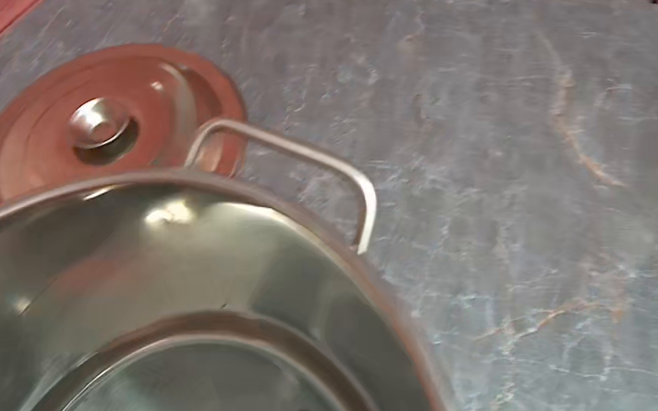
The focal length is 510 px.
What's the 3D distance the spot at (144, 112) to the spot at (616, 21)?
18.8 in
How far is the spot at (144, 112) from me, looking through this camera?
18.2 in
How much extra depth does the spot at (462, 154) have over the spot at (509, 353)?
3.4 in
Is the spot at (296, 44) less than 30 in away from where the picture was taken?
Yes
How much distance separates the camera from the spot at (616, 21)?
20.8 in
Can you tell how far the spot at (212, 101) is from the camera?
19.0 in
